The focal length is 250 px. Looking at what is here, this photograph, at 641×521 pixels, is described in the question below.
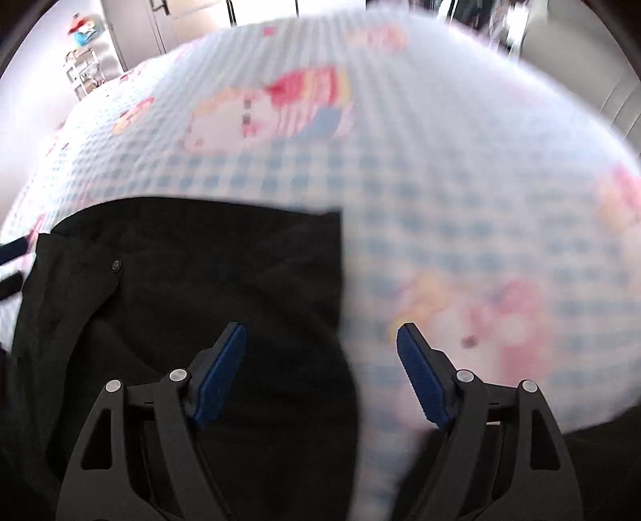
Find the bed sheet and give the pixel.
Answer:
(440, 200)

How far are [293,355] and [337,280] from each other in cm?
5.8

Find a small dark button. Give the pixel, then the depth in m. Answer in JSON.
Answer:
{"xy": [116, 265], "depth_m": 0.186}

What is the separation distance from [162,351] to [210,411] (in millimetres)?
119

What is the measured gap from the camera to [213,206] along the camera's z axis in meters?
0.203

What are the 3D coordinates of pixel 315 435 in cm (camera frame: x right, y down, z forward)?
(-0.3, 10.9, 13.1)

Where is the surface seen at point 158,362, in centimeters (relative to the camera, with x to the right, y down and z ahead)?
(-12.4, 7.4, 14.8)

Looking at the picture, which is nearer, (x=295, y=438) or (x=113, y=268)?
(x=295, y=438)

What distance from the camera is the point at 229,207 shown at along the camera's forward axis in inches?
7.88

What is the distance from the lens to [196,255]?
0.618 feet

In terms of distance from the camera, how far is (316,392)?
140 mm

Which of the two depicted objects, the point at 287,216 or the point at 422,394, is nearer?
the point at 422,394

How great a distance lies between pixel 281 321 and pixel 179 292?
0.289 feet

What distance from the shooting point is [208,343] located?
0.154 metres

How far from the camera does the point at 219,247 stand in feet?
0.620

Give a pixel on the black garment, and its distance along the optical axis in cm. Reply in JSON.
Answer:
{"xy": [180, 281], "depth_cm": 17.7}

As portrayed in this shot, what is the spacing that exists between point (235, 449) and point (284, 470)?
0.035 m

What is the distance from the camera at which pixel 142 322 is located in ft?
0.526

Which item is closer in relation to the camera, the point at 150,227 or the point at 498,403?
the point at 498,403

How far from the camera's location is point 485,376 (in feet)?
0.441
